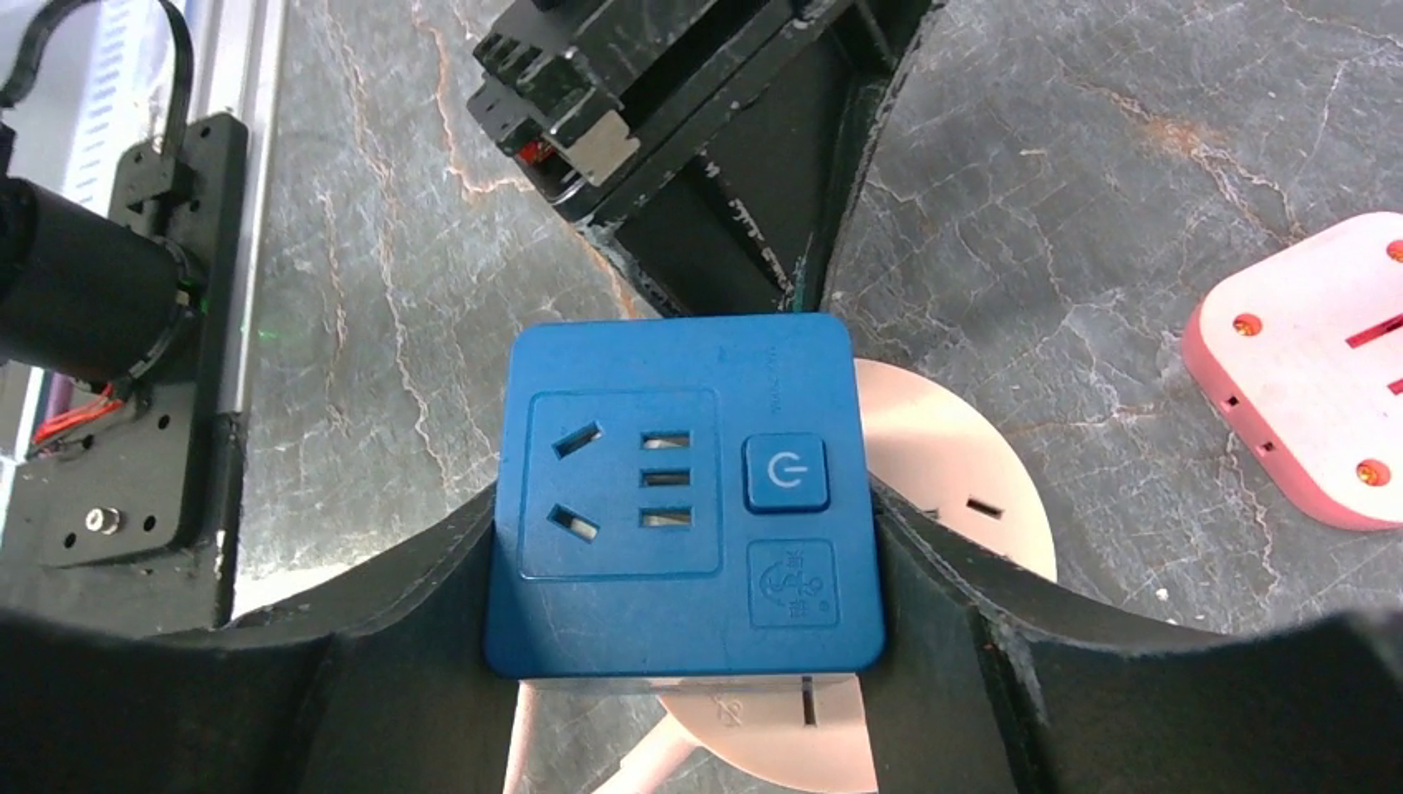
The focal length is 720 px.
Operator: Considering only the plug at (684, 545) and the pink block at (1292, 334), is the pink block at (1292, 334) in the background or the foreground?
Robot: The background.
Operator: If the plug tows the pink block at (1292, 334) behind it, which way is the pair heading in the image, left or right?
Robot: Left.
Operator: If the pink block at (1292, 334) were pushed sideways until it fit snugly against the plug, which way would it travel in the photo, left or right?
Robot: Left.
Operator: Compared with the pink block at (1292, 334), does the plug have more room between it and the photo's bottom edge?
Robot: No.
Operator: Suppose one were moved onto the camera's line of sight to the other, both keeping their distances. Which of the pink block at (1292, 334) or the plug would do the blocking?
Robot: The plug.
